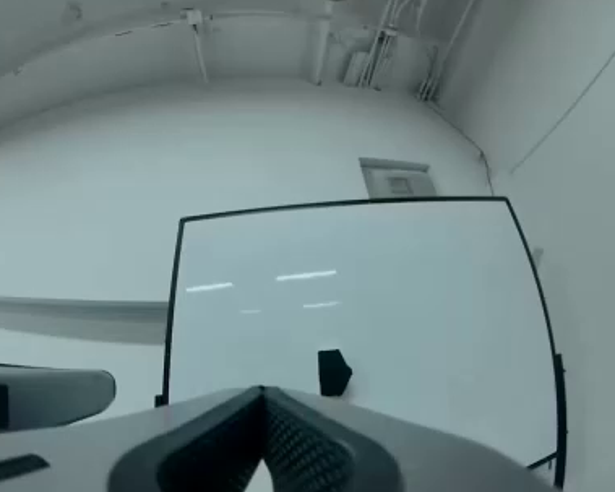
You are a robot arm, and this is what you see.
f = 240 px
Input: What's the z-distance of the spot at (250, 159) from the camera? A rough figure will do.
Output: ~1186 mm
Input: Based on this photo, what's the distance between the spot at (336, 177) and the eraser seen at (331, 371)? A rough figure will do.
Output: ~919 mm
